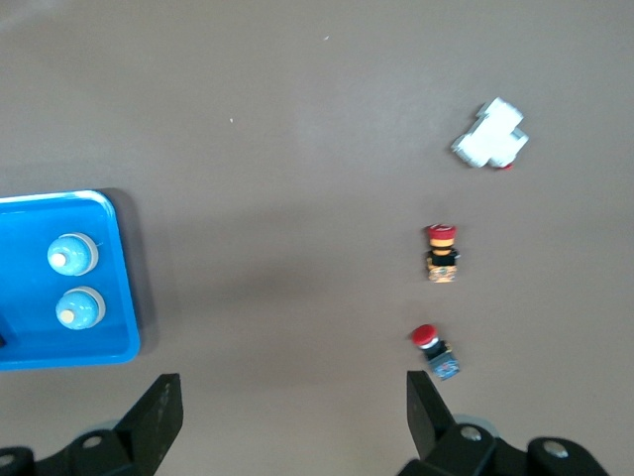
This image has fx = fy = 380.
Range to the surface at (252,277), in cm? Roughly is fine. 57 centimeters
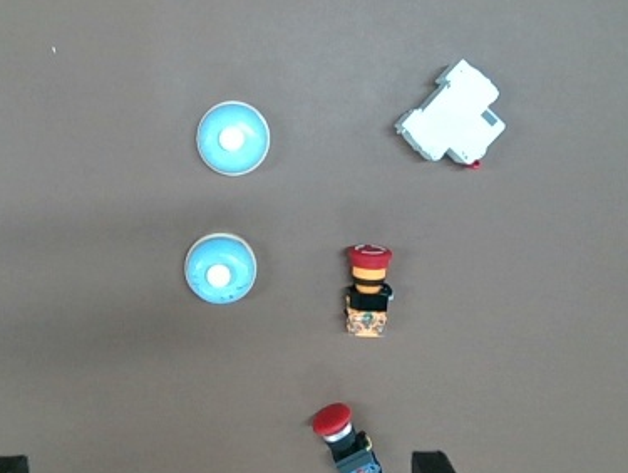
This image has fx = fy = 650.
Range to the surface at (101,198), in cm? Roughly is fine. 57 centimeters
